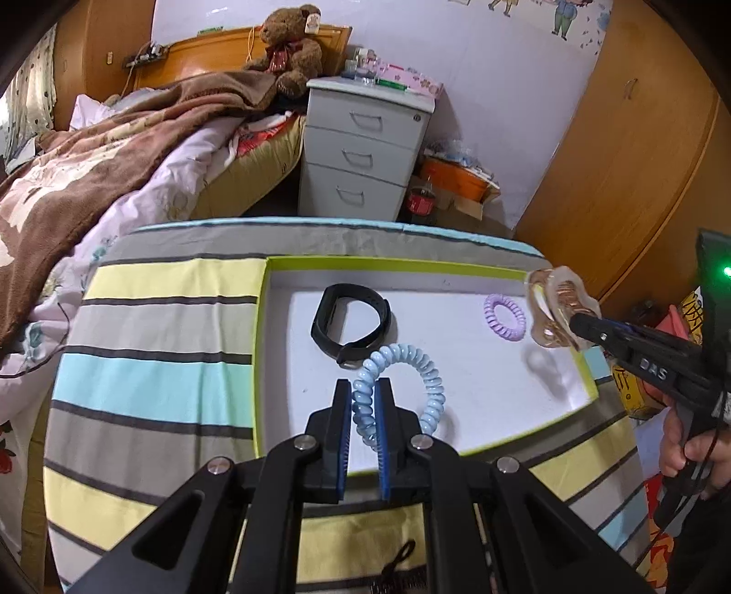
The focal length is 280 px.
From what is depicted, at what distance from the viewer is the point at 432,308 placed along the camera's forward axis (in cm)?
24.1

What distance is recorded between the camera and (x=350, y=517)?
0.437 feet

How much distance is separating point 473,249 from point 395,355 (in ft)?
0.80

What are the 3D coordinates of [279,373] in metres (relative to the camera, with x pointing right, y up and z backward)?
(-0.054, -0.039, -0.178)

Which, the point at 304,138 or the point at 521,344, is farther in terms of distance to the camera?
the point at 304,138

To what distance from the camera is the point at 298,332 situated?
0.20 meters

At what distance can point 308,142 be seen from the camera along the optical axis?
31.89 inches

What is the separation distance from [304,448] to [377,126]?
90.6 centimetres

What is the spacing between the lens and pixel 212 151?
52.1 cm

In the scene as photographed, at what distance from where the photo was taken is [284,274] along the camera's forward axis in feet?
0.69

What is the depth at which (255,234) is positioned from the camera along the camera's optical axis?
0.844ft

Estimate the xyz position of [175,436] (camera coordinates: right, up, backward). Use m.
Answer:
(-0.117, -0.077, -0.137)

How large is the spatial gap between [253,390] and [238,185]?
685mm

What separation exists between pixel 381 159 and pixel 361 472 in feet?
2.98

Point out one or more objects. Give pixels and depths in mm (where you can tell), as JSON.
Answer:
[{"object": "small dark trinket", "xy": [402, 554], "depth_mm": 115}, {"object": "green-rimmed tray", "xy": [462, 269], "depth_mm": 243}, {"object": "pale blue spiral hair tie", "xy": [411, 366]}]

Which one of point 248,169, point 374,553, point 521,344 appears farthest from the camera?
point 248,169

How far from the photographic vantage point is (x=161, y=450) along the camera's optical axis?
128 millimetres

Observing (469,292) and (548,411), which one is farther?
(469,292)
